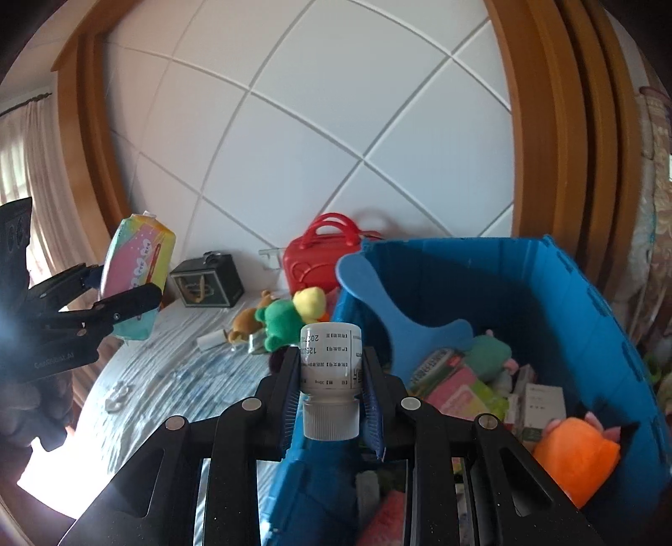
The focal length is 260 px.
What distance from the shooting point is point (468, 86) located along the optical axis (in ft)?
1.538

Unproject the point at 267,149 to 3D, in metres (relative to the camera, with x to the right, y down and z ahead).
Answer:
(-0.197, -0.426, 0.705)

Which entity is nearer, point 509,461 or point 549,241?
point 509,461

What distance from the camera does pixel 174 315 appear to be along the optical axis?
38.97 inches

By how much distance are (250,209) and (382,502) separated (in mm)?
877

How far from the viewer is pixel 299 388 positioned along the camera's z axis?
107mm

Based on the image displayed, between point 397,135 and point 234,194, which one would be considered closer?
point 397,135

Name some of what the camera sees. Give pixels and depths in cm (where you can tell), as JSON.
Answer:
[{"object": "orange plush", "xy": [576, 458]}, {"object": "black box", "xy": [208, 284], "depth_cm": 91.2}, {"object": "red case", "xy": [319, 256], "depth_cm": 69.0}, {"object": "striped table", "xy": [168, 378], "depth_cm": 67.4}, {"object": "blue crate", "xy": [567, 303]}, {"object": "blue scoop", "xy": [393, 323], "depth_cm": 33.9}]

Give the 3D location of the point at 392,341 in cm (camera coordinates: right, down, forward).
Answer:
(8.0, 7.1, 32.9)

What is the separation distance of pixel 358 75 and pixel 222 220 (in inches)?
26.70

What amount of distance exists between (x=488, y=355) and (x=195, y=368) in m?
0.777

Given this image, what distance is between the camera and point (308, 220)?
2.671 feet

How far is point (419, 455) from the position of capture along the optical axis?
5.6cm

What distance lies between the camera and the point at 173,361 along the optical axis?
742mm

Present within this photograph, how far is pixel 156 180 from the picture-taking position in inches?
32.95

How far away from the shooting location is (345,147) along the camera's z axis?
2.170ft

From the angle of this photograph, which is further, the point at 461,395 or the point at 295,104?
the point at 295,104

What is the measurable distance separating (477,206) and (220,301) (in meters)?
0.964
